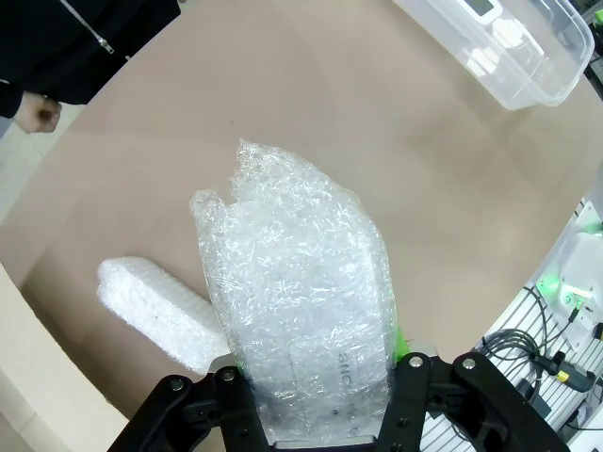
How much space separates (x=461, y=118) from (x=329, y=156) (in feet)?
0.607

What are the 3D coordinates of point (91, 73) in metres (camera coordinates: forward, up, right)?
(0.464, 0.268, -0.359)

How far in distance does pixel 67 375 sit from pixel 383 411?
13.40 inches

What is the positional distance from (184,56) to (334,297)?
410mm

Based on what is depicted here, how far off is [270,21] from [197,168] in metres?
0.216

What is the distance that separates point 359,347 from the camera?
0.330ft

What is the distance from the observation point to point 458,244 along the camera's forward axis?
15.61 inches

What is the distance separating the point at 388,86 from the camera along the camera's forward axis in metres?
0.391

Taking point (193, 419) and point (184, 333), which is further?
point (184, 333)

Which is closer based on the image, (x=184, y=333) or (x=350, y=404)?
(x=350, y=404)

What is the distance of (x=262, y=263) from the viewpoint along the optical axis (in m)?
0.096

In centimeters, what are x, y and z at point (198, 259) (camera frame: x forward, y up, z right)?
(38.9, -3.5, -12.1)

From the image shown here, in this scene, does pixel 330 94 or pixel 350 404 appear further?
pixel 330 94

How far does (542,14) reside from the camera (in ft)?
1.182

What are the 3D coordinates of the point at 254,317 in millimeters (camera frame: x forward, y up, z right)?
(98, -26, -14)

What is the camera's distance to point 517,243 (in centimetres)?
39.9

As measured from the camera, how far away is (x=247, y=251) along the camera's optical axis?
0.317 ft

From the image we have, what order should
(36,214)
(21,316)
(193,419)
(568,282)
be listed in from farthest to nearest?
(568,282) → (36,214) → (21,316) → (193,419)

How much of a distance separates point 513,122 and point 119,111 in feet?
1.755

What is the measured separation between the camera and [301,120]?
1.277 feet

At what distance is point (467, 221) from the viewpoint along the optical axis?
39.6 centimetres

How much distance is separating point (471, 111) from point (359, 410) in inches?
16.37

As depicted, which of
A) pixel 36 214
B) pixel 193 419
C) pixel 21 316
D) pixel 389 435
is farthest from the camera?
pixel 36 214
